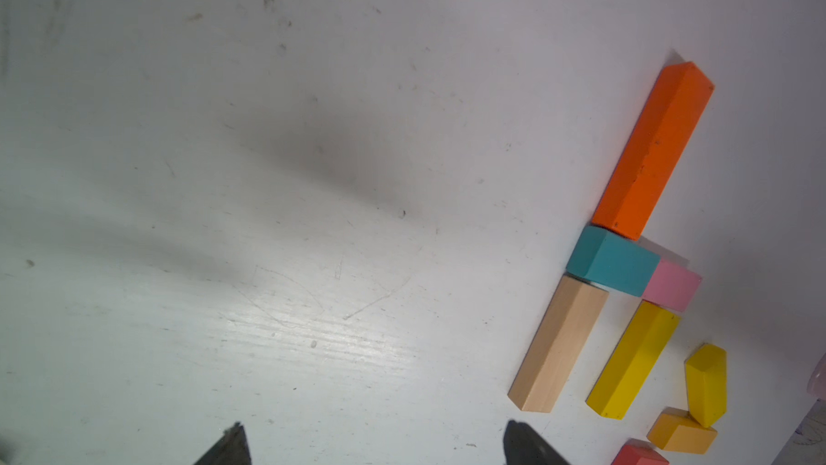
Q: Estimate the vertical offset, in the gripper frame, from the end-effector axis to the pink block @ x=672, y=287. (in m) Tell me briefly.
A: It's 0.025 m down in the gripper's frame.
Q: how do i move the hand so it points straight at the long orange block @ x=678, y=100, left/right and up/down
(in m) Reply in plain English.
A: 0.161 m right and 0.088 m up to line up with the long orange block @ x=678, y=100.
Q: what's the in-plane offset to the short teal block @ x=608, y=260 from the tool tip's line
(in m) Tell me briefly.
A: You'd go 0.138 m right and 0.006 m up.
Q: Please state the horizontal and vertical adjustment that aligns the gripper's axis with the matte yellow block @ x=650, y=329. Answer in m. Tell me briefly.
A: The gripper should go 0.200 m right and 0.056 m down.
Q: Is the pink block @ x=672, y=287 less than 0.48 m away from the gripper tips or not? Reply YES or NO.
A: YES.
